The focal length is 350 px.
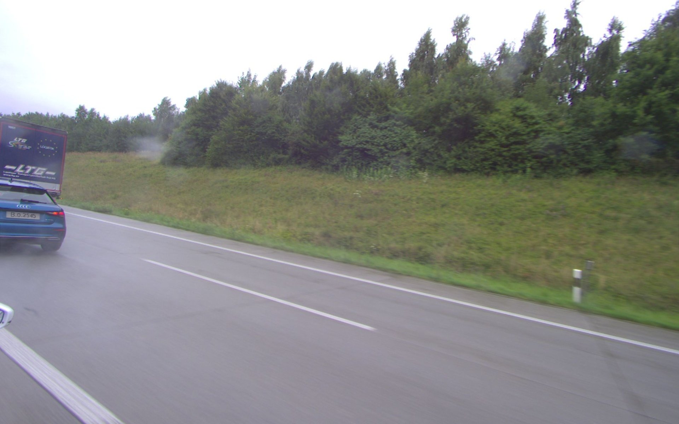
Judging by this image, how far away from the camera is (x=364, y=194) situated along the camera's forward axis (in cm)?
2313

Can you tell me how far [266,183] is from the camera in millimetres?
28058

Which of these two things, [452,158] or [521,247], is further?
[452,158]

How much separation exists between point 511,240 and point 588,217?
450 cm

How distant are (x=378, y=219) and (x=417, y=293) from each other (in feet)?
35.2

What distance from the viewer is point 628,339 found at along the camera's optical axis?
6.62 meters

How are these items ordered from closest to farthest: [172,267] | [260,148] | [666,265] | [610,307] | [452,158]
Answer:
[172,267] < [610,307] < [666,265] < [452,158] < [260,148]

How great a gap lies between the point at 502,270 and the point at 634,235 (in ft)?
21.4

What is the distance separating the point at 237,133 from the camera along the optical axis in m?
33.8

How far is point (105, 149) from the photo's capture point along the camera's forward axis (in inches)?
708

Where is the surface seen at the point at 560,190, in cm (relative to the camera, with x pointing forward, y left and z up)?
(2010, -1263, 169)

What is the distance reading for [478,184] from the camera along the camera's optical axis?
21.8m

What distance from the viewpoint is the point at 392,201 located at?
2151 centimetres

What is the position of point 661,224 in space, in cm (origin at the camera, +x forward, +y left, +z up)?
(1542, -1414, -11)

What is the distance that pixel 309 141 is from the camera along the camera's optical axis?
2868cm

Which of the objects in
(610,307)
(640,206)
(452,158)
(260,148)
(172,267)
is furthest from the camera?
(260,148)

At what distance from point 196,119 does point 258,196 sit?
17869 mm

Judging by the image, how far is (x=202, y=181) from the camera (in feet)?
106

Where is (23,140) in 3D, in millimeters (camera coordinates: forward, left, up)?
(15685, 14266, 3525)

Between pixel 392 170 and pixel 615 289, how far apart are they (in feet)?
52.9

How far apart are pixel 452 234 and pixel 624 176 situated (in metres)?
12.6

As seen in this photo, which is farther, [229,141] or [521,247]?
[229,141]

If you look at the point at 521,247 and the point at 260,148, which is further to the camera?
the point at 260,148
